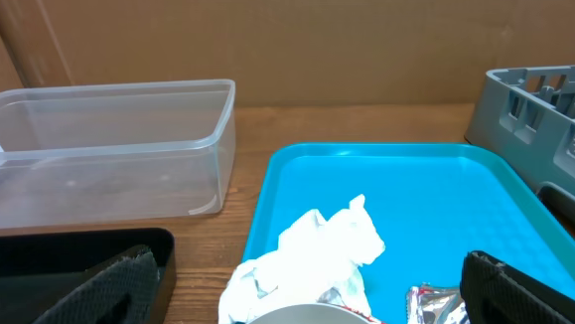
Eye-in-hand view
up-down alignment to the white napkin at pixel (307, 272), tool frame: Down 5 in.
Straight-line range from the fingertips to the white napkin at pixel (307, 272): 6 in.
